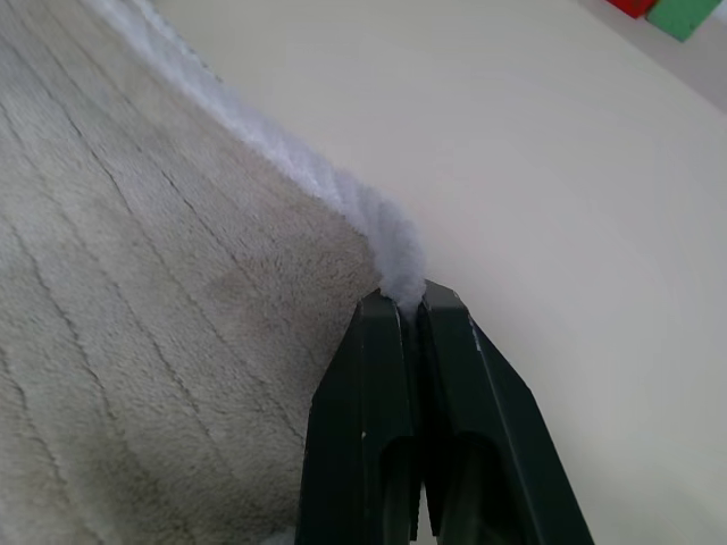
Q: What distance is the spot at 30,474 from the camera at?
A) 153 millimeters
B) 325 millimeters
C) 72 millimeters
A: C
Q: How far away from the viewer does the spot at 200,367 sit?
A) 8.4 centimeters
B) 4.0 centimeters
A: A
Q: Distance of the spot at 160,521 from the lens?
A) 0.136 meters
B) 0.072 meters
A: B
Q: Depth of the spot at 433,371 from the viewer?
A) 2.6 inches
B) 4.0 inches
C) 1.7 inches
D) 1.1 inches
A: A
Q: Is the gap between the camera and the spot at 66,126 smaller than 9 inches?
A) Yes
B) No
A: A
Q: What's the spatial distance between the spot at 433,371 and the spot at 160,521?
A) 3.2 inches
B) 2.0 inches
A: B
